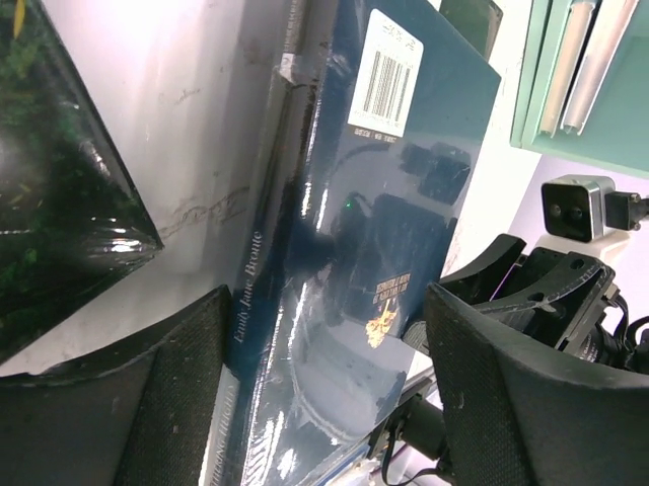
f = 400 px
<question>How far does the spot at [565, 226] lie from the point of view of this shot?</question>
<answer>27.3 cm</answer>
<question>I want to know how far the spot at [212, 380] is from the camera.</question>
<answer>12.5 cm</answer>
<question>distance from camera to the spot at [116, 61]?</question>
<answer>9.6 cm</answer>
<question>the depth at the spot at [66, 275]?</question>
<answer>8.9 cm</answer>
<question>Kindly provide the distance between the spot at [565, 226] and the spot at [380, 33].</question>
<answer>22.1 cm</answer>
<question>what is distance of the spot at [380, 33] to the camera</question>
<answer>11.6 cm</answer>
